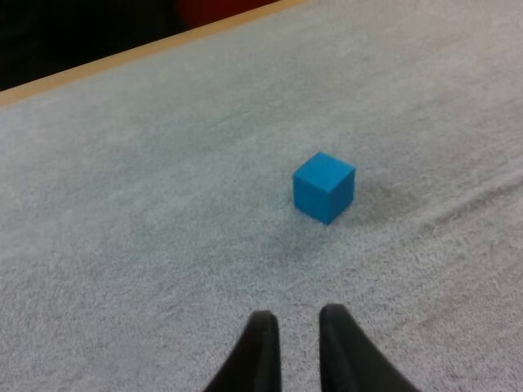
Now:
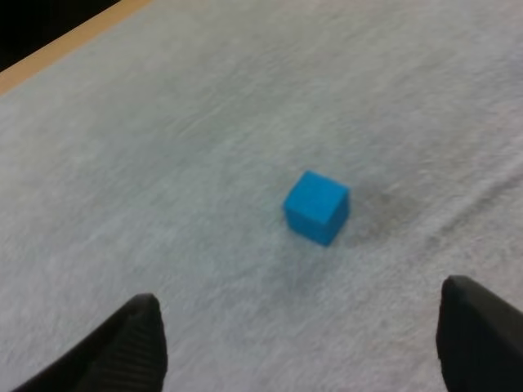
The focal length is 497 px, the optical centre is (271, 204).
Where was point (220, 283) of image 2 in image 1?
[221, 244]
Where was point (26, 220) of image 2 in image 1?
[55, 179]
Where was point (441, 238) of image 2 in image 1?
[435, 227]
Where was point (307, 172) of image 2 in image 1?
[319, 153]
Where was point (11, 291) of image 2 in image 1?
[25, 230]
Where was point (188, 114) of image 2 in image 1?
[219, 116]
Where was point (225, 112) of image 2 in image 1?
[253, 117]
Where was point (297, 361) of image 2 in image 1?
[284, 313]
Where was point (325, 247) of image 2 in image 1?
[325, 225]
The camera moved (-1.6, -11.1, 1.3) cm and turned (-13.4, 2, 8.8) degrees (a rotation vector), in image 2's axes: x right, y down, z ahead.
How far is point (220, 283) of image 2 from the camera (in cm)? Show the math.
In image 1: (221, 244)
Lens distortion: small
Corrected for the turn = (221, 244) rotated by (13.4, -2, -8.8) degrees = (201, 136)
Parallax in y = 136 - 283 = -147 px
Pixels from centre = 136 - 204 = -68 px
Depth = (focal length * move down - pixels from centre * move ahead) / parallax = (497 * (-11.1) - (-68) * 1.3) / (-147) = (-5516.7 - (-88.4)) / (-147) = -5428.3 / (-147) = 36.9 cm
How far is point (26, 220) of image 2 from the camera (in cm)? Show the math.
In image 1: (55, 179)
Lens distortion: small
Corrected for the turn = (55, 179) rotated by (13.4, -2, -8.8) degrees = (16, 95)
Parallax in y = 95 - 220 = -125 px
Pixels from centre = 95 - 204 = -109 px
Depth = (focal length * move down - pixels from centre * move ahead) / parallax = (497 * (-11.1) - (-109) * 1.3) / (-125) = (-5516.7 - (-141.7)) / (-125) = -5375 / (-125) = 43.0 cm
